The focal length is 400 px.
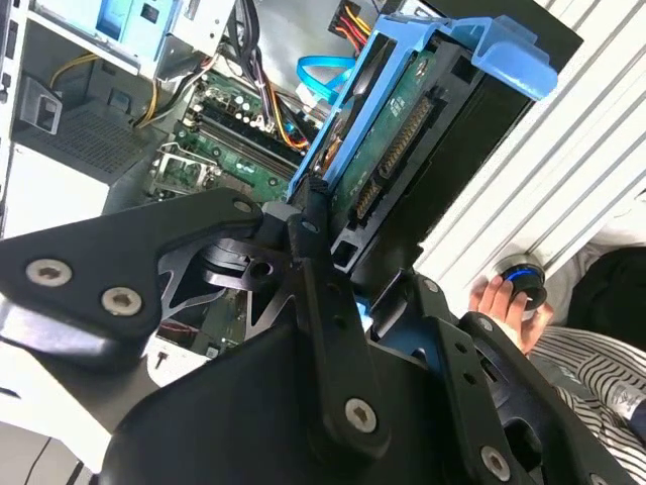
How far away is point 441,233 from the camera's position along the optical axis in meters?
0.55

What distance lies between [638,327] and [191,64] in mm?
849

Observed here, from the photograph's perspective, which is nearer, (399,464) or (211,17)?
(399,464)

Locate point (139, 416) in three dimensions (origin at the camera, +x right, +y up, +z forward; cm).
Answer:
(-2.5, -2.5, 5.6)

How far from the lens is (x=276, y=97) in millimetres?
393

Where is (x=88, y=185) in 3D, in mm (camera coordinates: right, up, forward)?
(-202, 48, 345)

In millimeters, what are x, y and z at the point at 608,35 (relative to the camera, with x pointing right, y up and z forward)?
(304, 217, 419)

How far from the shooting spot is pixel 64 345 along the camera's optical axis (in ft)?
0.20

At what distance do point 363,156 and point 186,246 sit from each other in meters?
0.08

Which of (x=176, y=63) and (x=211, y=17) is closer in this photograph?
(x=211, y=17)

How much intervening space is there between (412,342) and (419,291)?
18 mm

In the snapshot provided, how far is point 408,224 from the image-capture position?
0.12 metres

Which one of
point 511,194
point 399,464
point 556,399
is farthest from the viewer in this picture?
point 511,194

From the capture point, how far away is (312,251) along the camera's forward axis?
10.9cm

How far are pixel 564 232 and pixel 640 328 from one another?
355 mm

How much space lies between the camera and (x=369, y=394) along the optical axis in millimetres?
68

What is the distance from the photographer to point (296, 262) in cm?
10.2

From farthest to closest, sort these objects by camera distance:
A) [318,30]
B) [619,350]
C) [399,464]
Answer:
[619,350] → [318,30] → [399,464]

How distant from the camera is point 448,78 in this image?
10.3 cm

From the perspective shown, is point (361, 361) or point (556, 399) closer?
point (361, 361)

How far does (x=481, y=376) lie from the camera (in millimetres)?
87

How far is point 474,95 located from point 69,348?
0.10 m

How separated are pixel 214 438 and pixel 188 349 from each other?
0.41 m
